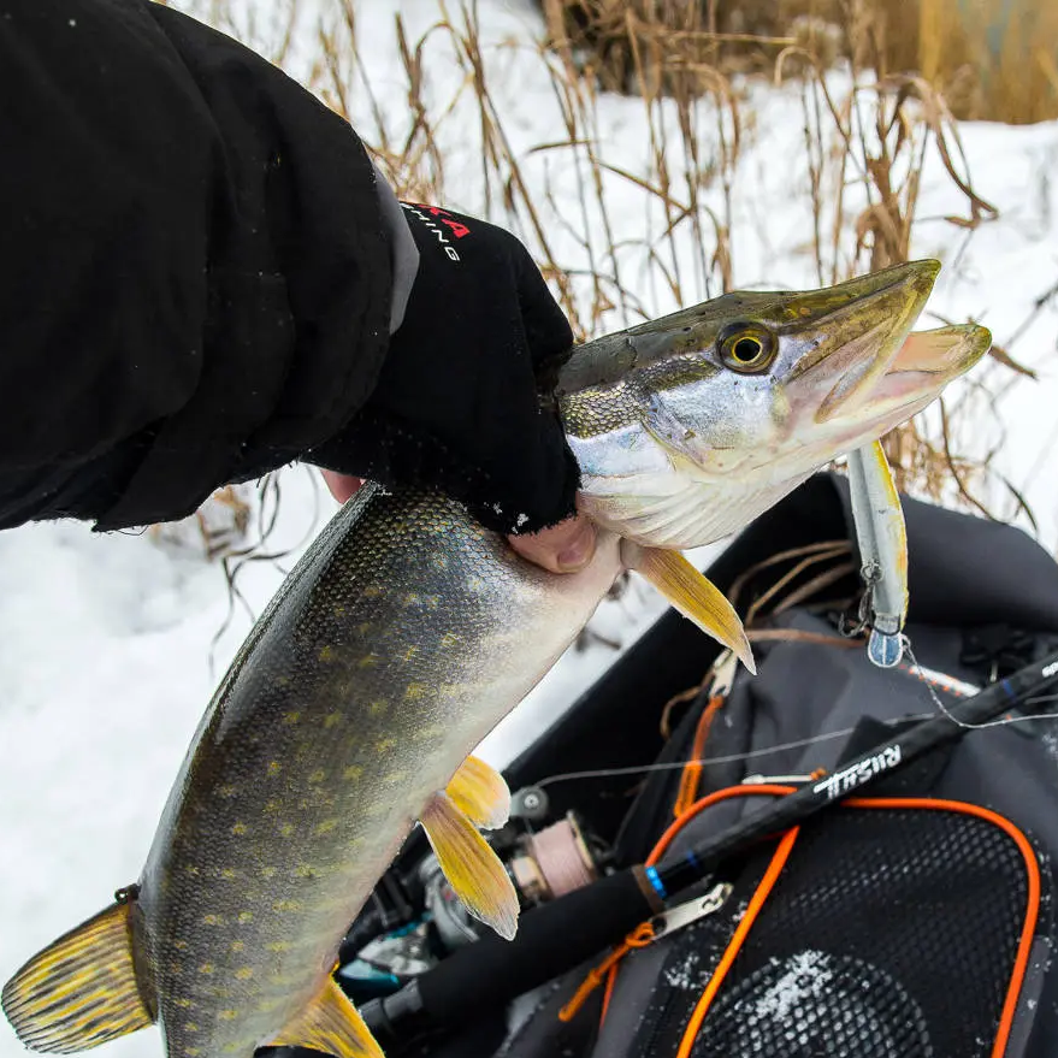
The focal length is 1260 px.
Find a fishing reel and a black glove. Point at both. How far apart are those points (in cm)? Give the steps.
Fishing reel: pixel (438, 909), depth ~ 55.4 cm
Black glove: pixel (471, 384), depth ~ 35.8 cm
Offset across the image ~ 19.8 cm
Depth offset = 55.4 - 35.8 = 19.6 cm
Straight-line distance = sqrt(offset across the image**2 + depth offset**2) = sqrt(19.8**2 + 19.6**2) = 27.9 cm
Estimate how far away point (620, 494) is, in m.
0.385
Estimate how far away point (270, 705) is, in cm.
38.1
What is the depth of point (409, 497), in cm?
38.1
